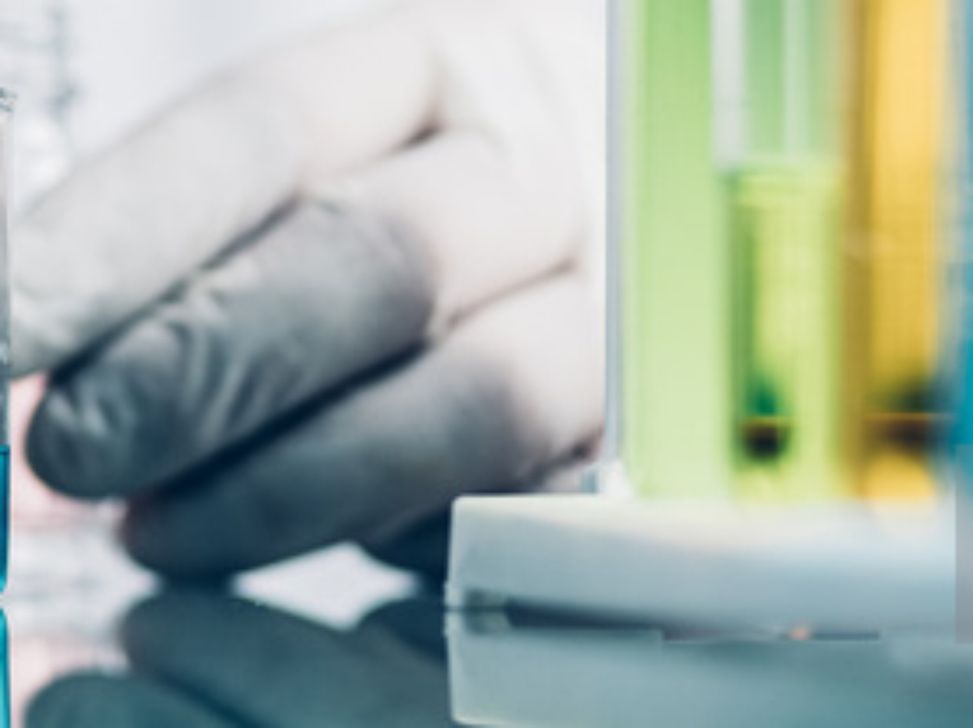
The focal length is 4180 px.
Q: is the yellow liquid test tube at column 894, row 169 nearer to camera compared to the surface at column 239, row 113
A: Yes
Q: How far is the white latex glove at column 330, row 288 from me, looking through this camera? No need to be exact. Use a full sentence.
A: Seen from the camera, the white latex glove at column 330, row 288 lies at a depth of 26 inches.
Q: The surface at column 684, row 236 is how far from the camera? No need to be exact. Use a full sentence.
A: By my estimate, the surface at column 684, row 236 is 21 inches from the camera.
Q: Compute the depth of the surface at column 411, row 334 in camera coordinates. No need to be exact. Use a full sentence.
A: The surface at column 411, row 334 appears at a camera distance of 27 inches.
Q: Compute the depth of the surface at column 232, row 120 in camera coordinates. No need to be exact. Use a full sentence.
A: Measured from the camera, the surface at column 232, row 120 is 27 inches away.
